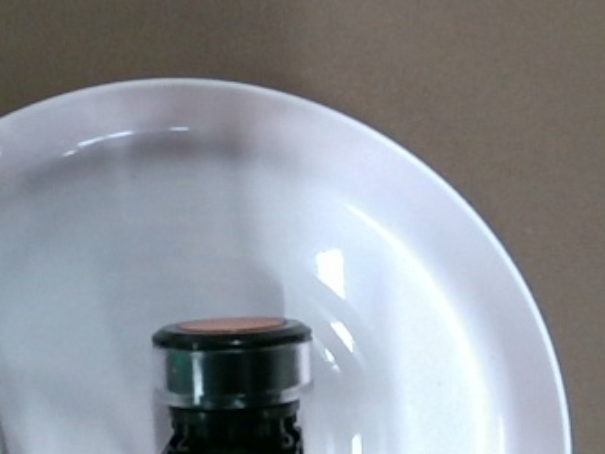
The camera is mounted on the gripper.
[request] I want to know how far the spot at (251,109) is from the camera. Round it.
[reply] Around 17 centimetres
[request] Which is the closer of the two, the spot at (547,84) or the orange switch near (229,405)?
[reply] The orange switch near (229,405)
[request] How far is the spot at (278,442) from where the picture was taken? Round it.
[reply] Around 15 centimetres
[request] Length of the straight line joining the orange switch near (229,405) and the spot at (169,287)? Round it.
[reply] Around 4 centimetres
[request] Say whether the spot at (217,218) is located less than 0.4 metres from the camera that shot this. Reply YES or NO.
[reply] YES
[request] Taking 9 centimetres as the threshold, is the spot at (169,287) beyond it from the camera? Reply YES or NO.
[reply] YES
